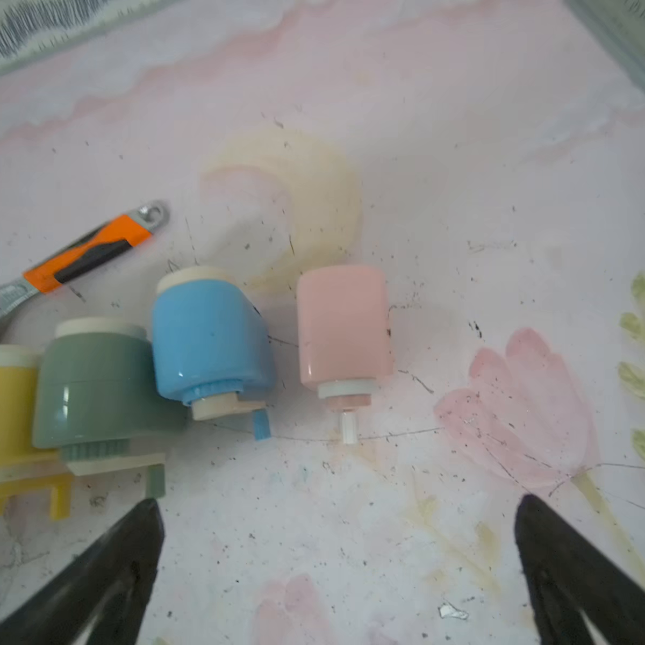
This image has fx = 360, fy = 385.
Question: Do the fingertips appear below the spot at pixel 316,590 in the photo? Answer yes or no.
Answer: No

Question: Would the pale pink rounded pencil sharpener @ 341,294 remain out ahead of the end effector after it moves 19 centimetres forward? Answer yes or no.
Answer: No

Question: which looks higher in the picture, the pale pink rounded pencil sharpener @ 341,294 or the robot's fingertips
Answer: The pale pink rounded pencil sharpener @ 341,294

